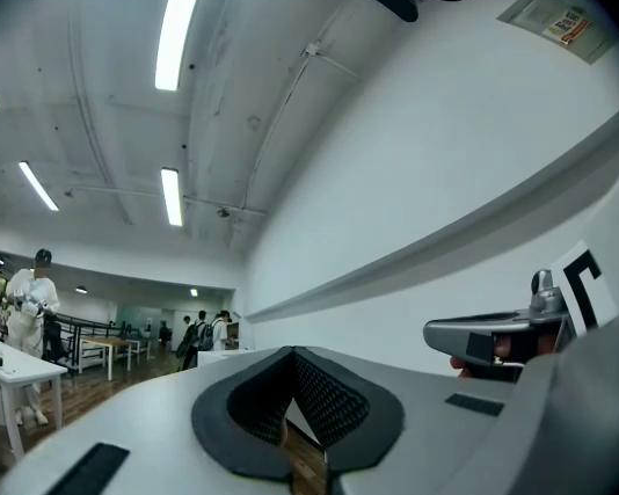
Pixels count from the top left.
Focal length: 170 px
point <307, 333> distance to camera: 157 cm
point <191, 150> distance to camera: 173 cm
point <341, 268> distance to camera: 114 cm
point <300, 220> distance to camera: 177 cm
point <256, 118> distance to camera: 172 cm
